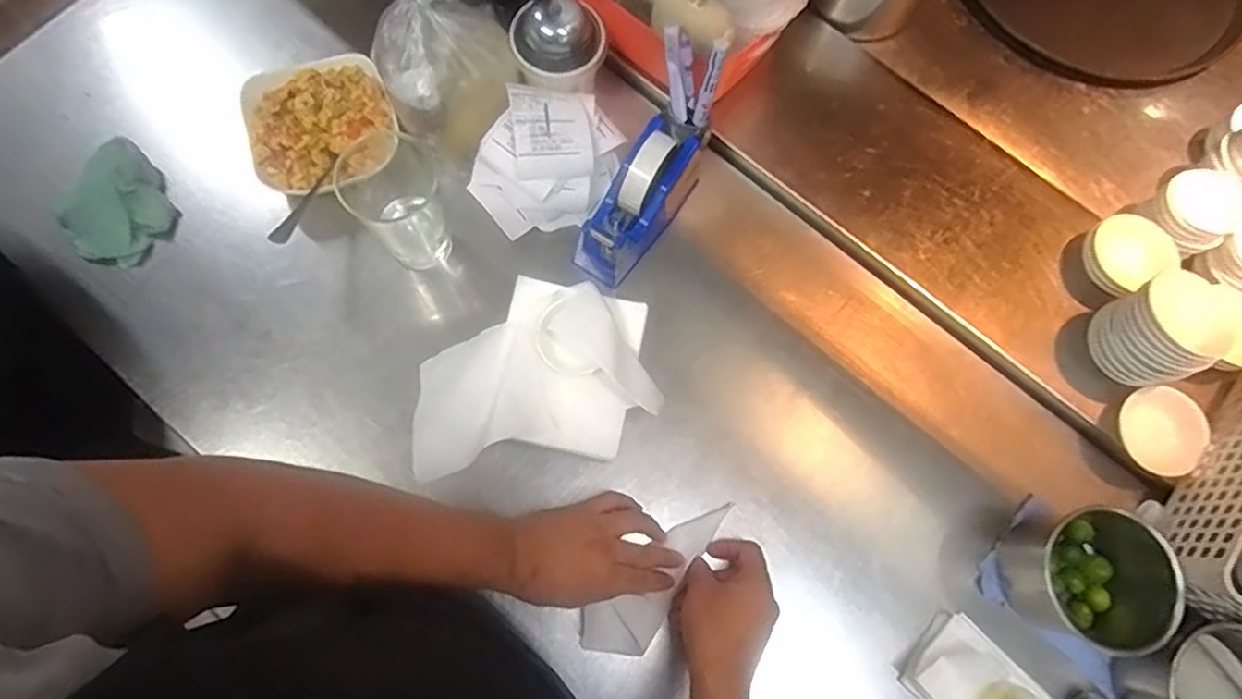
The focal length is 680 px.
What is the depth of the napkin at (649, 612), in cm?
62.9
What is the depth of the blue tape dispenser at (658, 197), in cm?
69.1
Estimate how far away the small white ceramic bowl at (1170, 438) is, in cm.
67.3
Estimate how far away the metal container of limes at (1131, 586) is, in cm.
61.8
